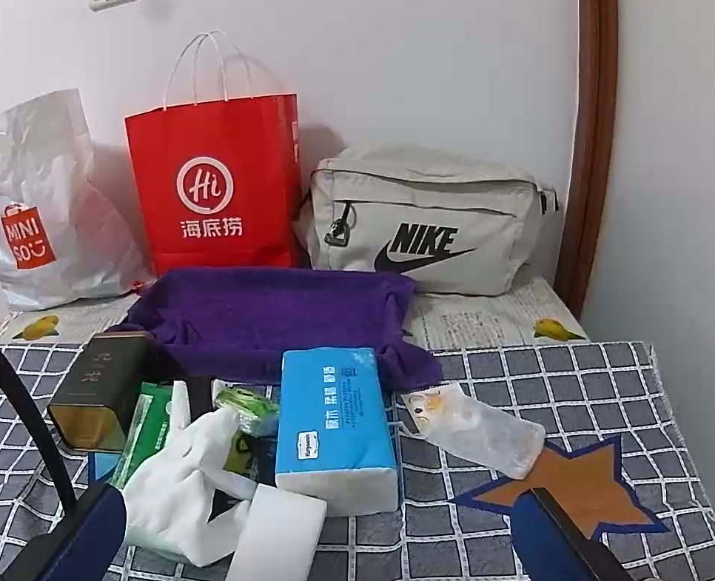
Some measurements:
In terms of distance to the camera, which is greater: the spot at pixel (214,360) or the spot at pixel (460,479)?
the spot at pixel (214,360)
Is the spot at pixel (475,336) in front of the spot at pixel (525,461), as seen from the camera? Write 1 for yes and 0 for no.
0
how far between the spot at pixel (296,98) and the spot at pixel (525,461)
approx. 61.8 cm
